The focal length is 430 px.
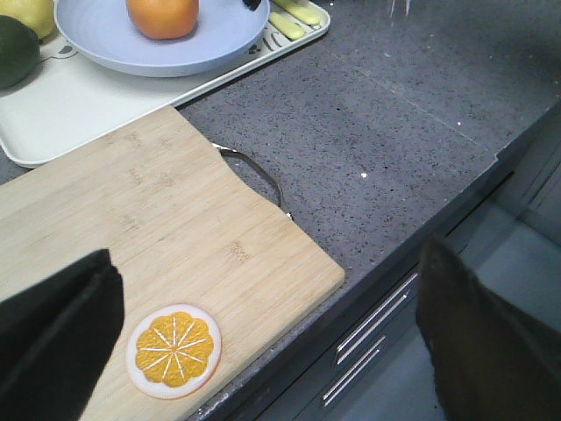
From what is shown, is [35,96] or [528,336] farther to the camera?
[35,96]

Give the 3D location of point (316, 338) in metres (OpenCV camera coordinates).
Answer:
(0.028, 0.116, 0.340)

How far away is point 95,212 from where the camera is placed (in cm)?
33.6

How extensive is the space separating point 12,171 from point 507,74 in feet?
1.63

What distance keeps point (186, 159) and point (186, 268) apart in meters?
0.11

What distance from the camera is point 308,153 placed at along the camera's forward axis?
39.4cm

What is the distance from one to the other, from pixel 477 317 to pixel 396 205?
0.921 feet

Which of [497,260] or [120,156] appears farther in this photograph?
[497,260]

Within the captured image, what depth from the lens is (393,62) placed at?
0.48 m

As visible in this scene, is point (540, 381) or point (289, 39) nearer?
point (540, 381)

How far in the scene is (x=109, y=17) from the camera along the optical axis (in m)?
0.54

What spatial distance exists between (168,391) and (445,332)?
0.689 feet

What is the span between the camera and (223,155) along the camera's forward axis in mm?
390

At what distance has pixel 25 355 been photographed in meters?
0.07

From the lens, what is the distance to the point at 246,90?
0.45m

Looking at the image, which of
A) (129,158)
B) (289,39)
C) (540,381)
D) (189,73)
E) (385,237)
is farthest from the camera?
(289,39)

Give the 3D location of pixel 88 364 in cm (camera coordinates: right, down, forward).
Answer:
(-3.7, 3.4, 8.4)

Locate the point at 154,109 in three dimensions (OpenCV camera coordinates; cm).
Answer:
(-12.0, -7.8, 41.0)

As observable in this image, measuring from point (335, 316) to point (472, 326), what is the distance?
0.824 feet

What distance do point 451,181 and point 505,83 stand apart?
158mm

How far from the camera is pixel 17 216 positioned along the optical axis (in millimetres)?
333

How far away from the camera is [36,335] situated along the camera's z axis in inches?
2.75

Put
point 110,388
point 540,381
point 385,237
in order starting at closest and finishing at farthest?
point 540,381, point 110,388, point 385,237
